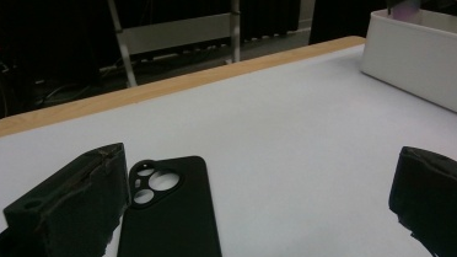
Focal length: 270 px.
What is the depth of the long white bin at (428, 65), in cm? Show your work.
Actual span ~ 9.1 cm
Opposite edges: (425, 98), (444, 31)
Span in the image = sqrt((444 - 425)**2 + (98 - 31)**2) = 70 px
Distance = focal length * actual span / span in the image = 270 * 9.1 / 70 = 35.1 cm
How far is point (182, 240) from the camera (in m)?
0.21
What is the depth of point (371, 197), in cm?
25.2
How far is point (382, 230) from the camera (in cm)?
22.3
